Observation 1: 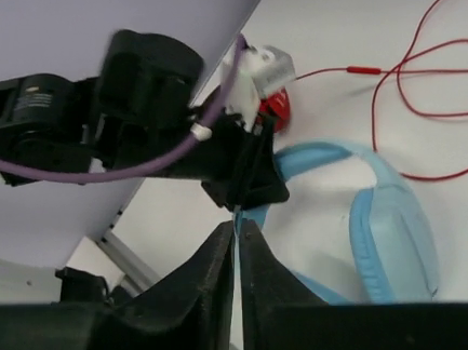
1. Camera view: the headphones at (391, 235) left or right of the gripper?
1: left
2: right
2
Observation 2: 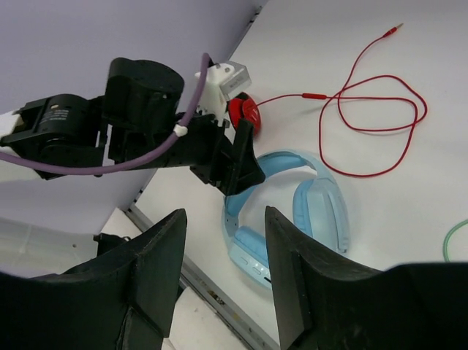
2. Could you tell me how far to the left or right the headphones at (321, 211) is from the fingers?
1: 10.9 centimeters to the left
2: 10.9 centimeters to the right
2
